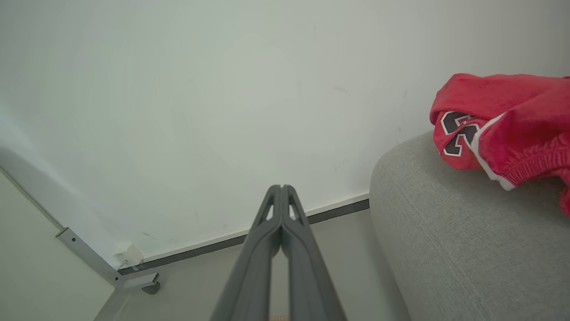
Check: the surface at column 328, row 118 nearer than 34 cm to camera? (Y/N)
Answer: N.
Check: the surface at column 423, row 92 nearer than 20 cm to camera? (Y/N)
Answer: N.
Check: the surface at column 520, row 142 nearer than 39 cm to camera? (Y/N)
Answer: Y.
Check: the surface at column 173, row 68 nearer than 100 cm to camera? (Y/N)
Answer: Y.
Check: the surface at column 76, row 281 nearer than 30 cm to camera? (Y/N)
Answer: N.
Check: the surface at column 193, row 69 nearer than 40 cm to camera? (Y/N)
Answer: N.
